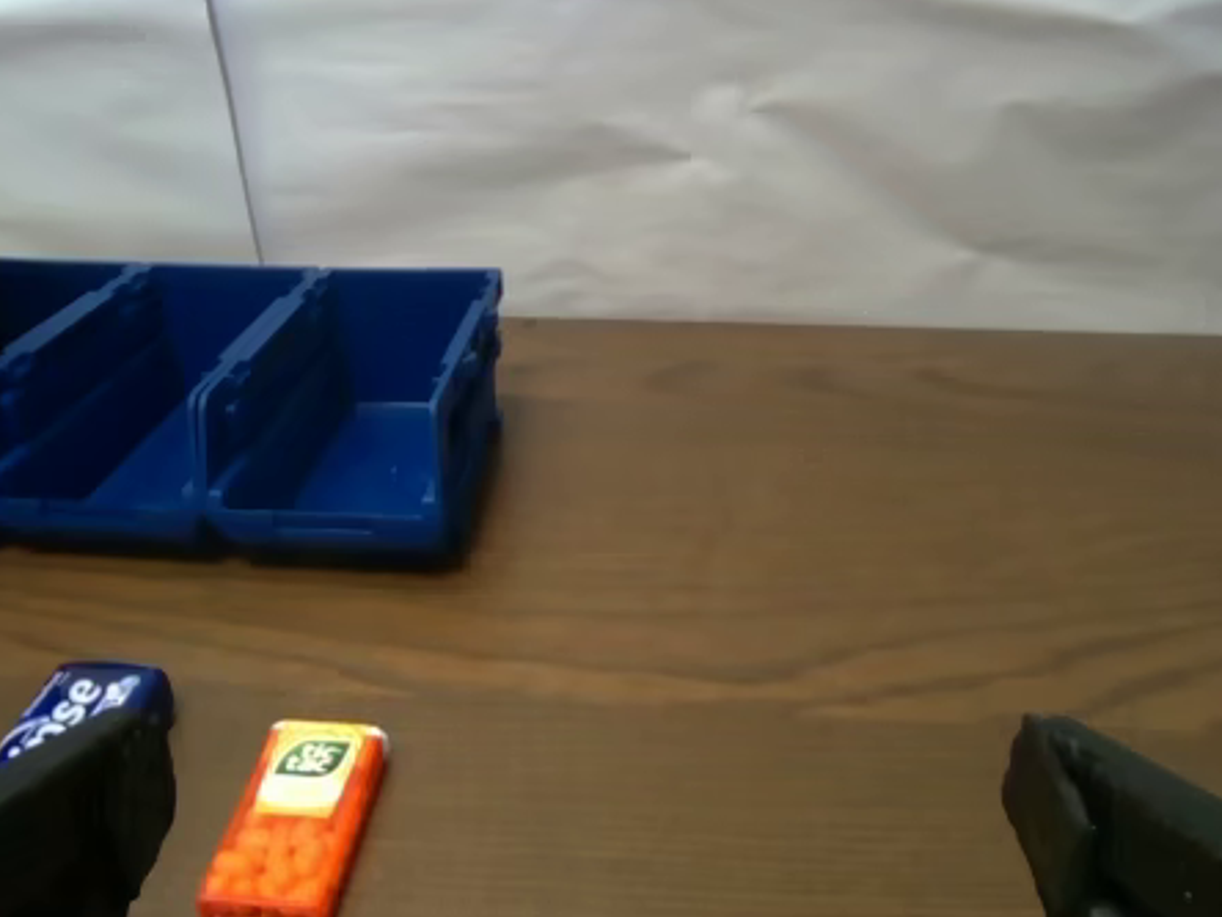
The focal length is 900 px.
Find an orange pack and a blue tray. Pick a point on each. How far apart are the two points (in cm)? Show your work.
Orange pack: pixel (287, 846), depth ≈ 24.5 cm
Blue tray: pixel (166, 403), depth ≈ 46.4 cm
Gap in the image plane ≈ 19.2 cm
Depth gap = 46.4 - 24.5 = 21.9 cm
Straight-line distance = √(gap in the image plane² + depth gap²) = √(19.2² + 21.9²) = 29.1 cm
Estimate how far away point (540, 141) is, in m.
0.569
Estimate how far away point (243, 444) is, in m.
0.367
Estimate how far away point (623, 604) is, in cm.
36.1
